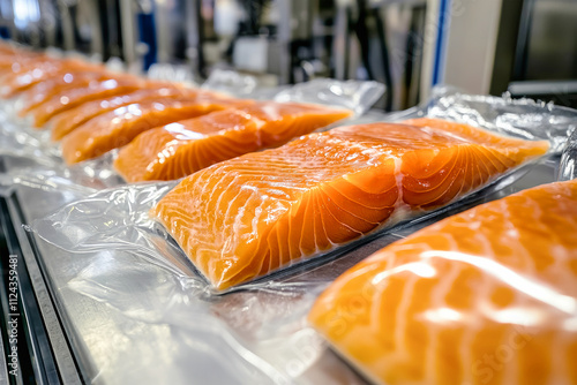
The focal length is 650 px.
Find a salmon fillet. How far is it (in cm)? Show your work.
Pixel: (324, 193)
Opposite edges: (172, 234), (546, 144)
Size in the image = √((546 − 172)² + (234 − 144)²) = 385 px
Physical size ≈ 19.0 cm
Depth = focal length × physical size / size in the image = 650 × 19.0 / 385 = 32.1 cm
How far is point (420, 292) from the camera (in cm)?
24.4
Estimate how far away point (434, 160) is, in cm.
33.2
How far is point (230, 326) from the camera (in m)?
0.266
